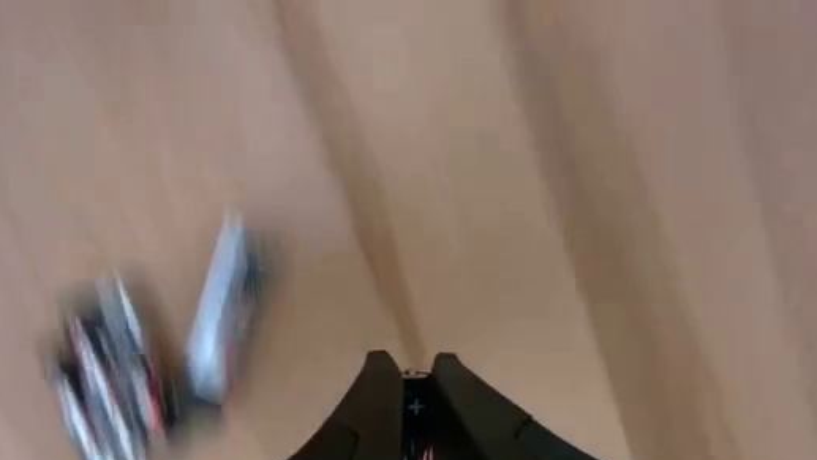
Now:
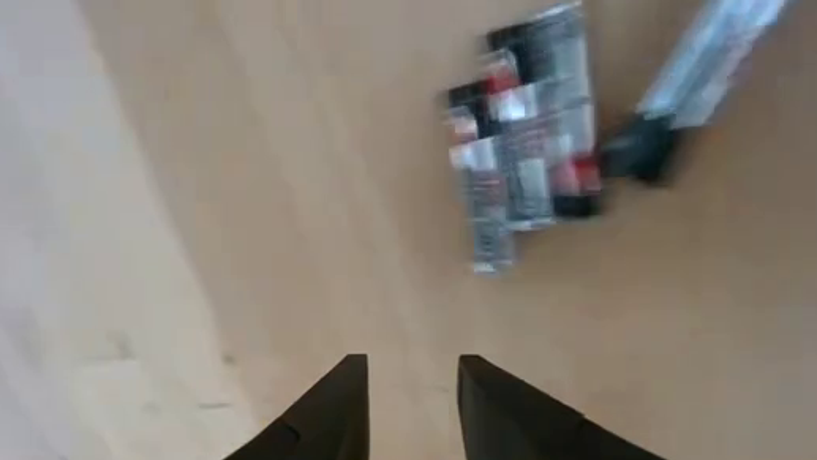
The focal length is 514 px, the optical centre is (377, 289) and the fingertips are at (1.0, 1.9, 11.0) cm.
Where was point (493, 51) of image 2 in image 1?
[74, 320]
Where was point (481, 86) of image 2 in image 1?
[73, 356]
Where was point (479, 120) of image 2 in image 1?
[77, 388]
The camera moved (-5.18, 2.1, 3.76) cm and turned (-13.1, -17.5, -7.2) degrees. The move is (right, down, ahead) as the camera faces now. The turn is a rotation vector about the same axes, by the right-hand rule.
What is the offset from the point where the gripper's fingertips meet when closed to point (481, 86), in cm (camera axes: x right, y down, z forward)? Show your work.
Same point in image 1: (73, 356)
Lens distortion: small
Without the rotation = (73, 356) rotated by (13.1, 17.5, 7.2) degrees = (259, 211)
Disparity in x = 259 - 481 = -222 px
Pixels from centre = 259 - 377 = -118 px
Depth = (focal length × move right - pixels from centre × move ahead) / disparity = (514 × (-5.18) - (-118) × 3.76) / (-222) = (-2662.52 - (-443.68)) / (-222) = -2218.84 / (-222) = 10.0 cm
Right of the camera = (x - centre x) × depth / focal length = (481 - 377) × 10.0 / 514 = 2.0 cm
Down from the camera = (y - centre y) × depth / focal length = (86 - 289) × 10.0 / 514 = -3.9 cm
Offset = (right, down, depth) - fingertips = (2.0, -3.9, 10.0) - (1.0, 1.9, 11.0) = (1.0, -5.8, -1.0) cm
Between the fingers? no
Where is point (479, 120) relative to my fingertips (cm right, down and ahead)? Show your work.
Same point in image 1: (77, 388)
Lens distortion: small
Without the rotation = (77, 388) rotated by (13.1, 17.5, 7.2) degrees = (261, 240)
Disparity in x = 261 - 479 = -218 px
Pixels from centre = 261 - 377 = -116 px
Depth = (focal length × move right - pixels from centre × move ahead) / disparity = (514 × (-5.18) - (-116) × 3.76) / (-218) = (-2662.52 - (-436.16)) / (-218) = -2226.36 / (-218) = 10.2 cm
Right of the camera = (x - centre x) × depth / focal length = (479 - 377) × 10.2 / 514 = 2.0 cm
Down from the camera = (y - centre y) × depth / focal length = (120 - 289) × 10.2 / 514 = -3.4 cm
Offset = (right, down, depth) - fingertips = (2.0, -3.4, 10.2) - (1.0, 1.9, 11.0) = (1.0, -5.3, -0.8) cm
Between the fingers? no
